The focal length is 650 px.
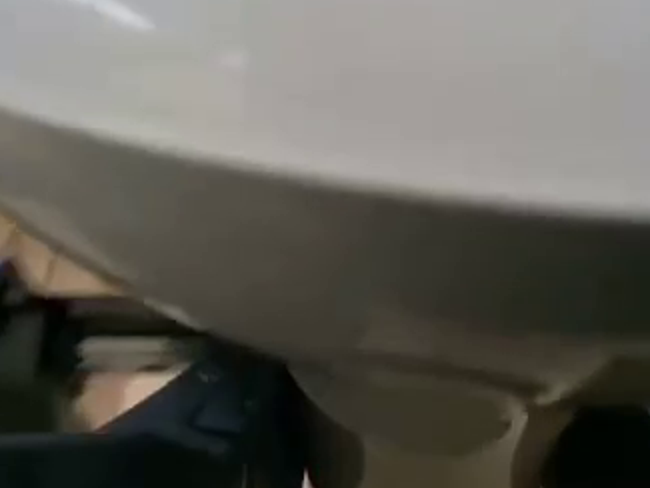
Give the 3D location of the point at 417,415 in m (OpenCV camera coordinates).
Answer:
(0.010, 0.018, 0.067)

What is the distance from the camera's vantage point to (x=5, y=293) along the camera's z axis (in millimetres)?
145

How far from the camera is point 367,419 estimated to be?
0.233ft

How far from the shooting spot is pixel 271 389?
72mm

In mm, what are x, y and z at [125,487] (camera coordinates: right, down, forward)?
(-11, 14, 38)

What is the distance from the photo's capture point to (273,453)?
0.07 metres

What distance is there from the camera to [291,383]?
0.08 meters

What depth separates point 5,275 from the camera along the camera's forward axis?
0.14 meters

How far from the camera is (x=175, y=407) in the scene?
0.219 feet

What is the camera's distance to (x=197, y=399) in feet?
0.23

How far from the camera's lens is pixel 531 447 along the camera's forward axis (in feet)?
0.25
